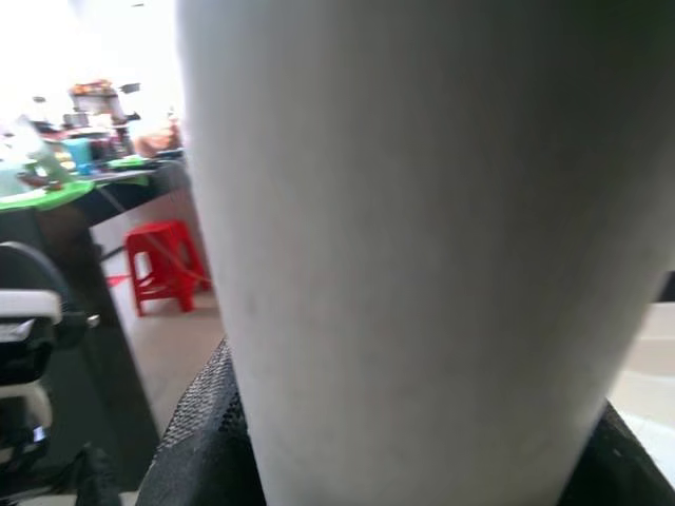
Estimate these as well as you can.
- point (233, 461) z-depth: 0.061 m.
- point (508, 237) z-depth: 0.049 m.
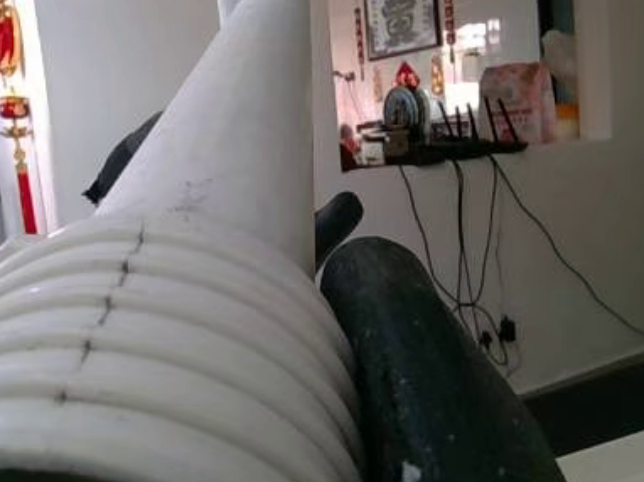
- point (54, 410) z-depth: 0.060 m.
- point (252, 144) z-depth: 0.094 m.
